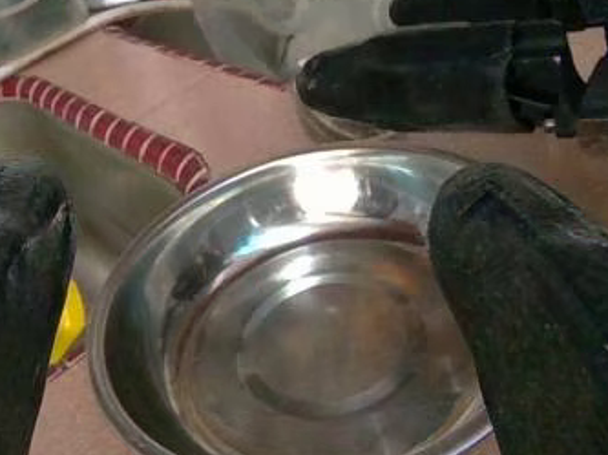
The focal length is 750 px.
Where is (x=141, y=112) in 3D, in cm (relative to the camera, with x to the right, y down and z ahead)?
(-9.6, -6.7, 41.8)

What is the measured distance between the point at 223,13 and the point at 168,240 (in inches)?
14.21

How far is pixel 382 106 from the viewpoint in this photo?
0.737 ft

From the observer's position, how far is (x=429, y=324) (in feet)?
0.820

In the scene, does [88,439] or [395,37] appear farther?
[88,439]

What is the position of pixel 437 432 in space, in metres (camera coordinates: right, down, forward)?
(0.035, 0.056, 0.215)

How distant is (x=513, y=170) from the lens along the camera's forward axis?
0.101 meters

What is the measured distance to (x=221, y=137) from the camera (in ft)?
1.220

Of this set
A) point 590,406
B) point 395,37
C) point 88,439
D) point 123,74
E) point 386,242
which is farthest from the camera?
point 123,74

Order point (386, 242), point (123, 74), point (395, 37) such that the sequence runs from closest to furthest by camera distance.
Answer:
point (395, 37), point (386, 242), point (123, 74)

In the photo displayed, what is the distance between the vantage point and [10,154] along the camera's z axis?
1.726 feet

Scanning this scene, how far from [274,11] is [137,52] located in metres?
0.172

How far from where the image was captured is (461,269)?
10.0 centimetres

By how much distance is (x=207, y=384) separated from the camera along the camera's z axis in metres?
0.248

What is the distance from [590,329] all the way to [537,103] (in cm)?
13.8

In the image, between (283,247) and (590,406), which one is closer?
(590,406)

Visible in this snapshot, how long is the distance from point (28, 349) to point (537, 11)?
0.194 m

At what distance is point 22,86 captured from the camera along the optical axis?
504mm

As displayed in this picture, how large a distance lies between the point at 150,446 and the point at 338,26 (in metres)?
0.507

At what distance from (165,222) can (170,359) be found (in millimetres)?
55

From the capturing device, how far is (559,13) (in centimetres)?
22.2

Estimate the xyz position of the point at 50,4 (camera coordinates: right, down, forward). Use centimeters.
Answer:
(-18.7, -16.3, 50.7)

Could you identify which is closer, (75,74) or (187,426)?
(187,426)
